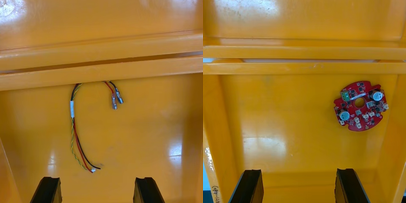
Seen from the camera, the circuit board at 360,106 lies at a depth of thirty centimetres.
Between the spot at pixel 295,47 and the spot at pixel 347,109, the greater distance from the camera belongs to the spot at pixel 347,109.
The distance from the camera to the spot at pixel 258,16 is twenty-three centimetres.
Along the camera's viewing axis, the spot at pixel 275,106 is twenty-nine centimetres out.
